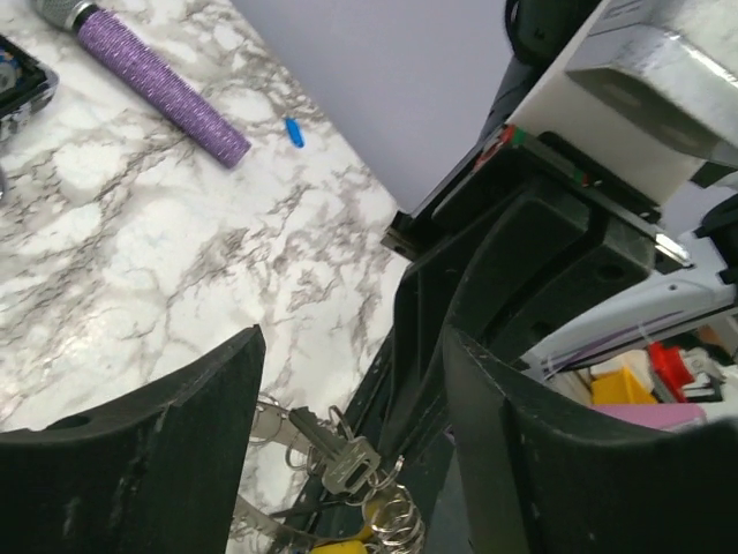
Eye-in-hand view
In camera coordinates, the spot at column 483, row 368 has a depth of 106 millimetres.
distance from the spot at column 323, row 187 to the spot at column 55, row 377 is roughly 397 millimetres
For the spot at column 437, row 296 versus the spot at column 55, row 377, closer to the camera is the spot at column 437, row 296.
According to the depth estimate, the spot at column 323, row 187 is 618 millimetres from the camera.
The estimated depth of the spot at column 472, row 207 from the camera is 160 millimetres.
